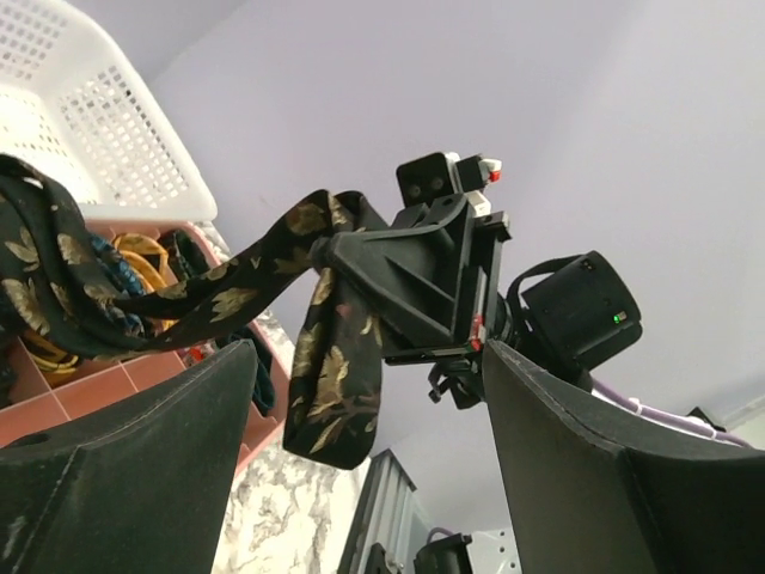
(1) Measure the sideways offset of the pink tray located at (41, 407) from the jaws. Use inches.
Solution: left 8in
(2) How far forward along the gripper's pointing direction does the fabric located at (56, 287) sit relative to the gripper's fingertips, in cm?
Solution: about 9cm
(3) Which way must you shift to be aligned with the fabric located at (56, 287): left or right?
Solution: left
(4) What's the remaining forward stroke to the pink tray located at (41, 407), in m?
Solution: about 0.05m
